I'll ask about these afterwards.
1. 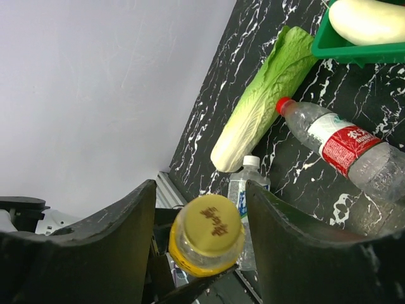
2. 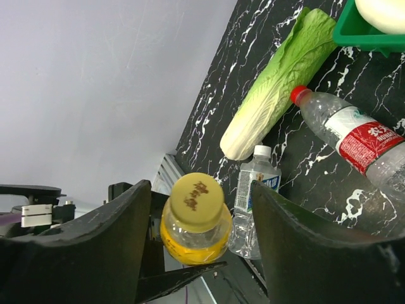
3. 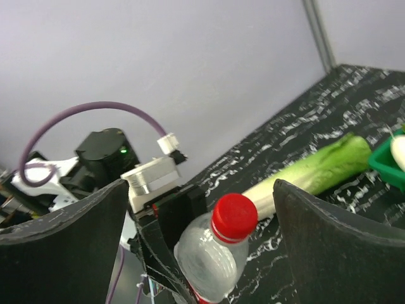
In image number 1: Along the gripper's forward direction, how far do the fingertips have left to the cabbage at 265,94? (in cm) Along the gripper's pointing direction, the cabbage at 265,94 lies ahead of the fingertips by 27.8 centimeters.
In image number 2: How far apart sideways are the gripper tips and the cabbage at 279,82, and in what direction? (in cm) The horizontal offset in the image from the tool tip to the cabbage at 279,82 is 12.7 centimeters to the right.
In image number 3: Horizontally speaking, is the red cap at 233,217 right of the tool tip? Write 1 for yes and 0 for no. 1
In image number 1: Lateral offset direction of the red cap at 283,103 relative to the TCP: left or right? With the gripper as reference, the red cap at 283,103 sits to the right.
